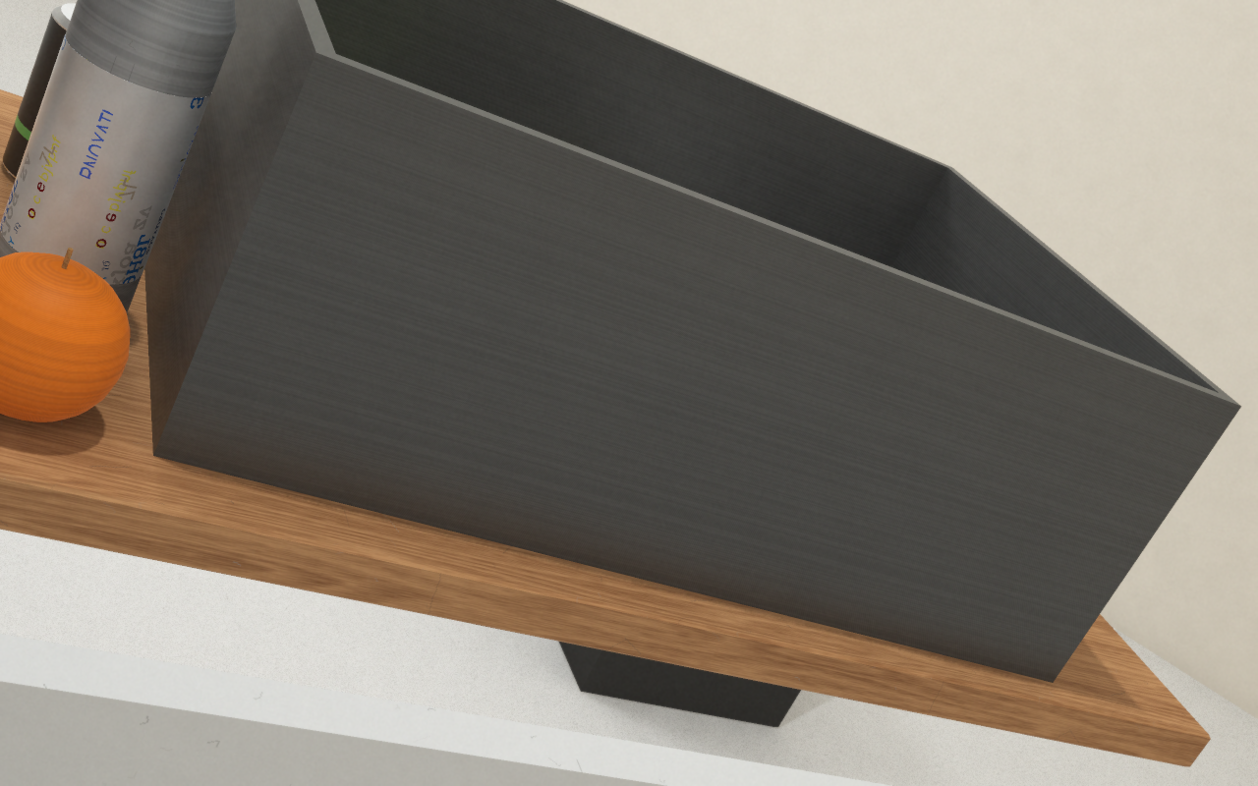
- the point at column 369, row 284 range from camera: 77 centimetres
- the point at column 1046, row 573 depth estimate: 99 centimetres
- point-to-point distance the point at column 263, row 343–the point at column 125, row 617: 154 centimetres
